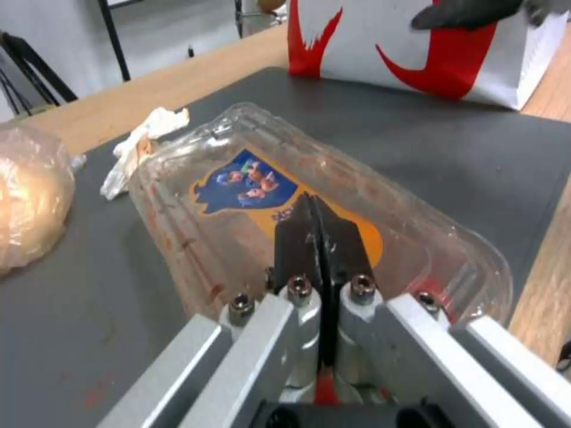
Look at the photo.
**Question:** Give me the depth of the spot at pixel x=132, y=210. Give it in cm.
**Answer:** 23.1 centimeters

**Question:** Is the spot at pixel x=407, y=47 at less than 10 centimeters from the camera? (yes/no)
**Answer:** No

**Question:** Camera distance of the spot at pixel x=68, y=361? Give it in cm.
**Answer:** 14.4 centimeters

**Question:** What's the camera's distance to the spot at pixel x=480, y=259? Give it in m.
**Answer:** 0.159 meters

